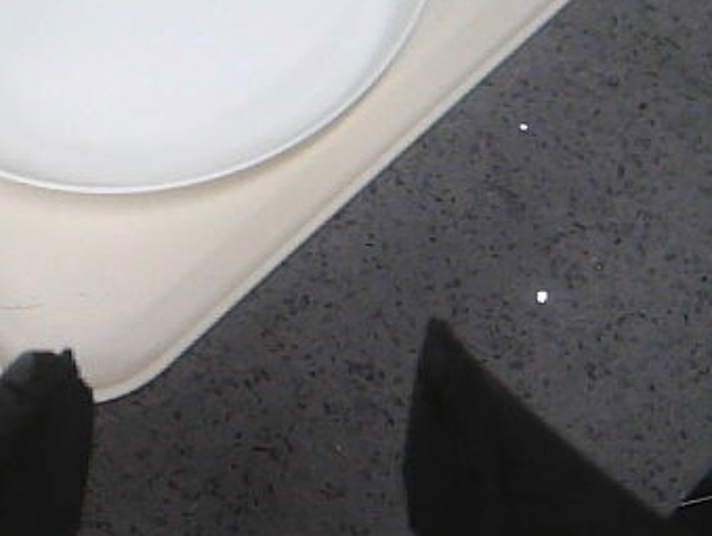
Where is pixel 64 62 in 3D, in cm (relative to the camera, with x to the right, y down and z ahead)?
(-8.7, -6.1, 29.7)

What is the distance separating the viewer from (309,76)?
0.298 m

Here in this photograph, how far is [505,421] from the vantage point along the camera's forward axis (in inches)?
4.04

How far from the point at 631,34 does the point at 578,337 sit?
0.096 meters

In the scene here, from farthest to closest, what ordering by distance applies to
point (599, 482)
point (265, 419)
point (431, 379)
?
point (265, 419) → point (431, 379) → point (599, 482)

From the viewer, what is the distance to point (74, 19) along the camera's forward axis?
0.302 metres

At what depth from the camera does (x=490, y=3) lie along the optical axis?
0.313 m

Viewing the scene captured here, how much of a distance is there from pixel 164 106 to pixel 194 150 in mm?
18

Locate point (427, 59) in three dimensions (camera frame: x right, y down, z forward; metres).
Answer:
(0.021, -0.062, 0.306)

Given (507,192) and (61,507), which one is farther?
(507,192)

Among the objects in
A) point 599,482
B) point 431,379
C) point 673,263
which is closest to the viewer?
point 599,482

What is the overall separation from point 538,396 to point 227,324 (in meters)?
0.083

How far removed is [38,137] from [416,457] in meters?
0.202

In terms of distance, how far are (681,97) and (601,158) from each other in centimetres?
3.1

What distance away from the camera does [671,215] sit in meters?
0.295

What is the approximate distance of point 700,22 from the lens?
1.037 feet

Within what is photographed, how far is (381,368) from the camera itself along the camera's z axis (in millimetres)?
277

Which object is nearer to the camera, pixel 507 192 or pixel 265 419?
pixel 265 419

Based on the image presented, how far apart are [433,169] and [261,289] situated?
0.061m

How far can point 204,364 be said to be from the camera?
274 mm

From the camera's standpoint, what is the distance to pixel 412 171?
0.296 m

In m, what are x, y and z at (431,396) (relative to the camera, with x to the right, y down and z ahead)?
(0.008, 0.014, 0.115)
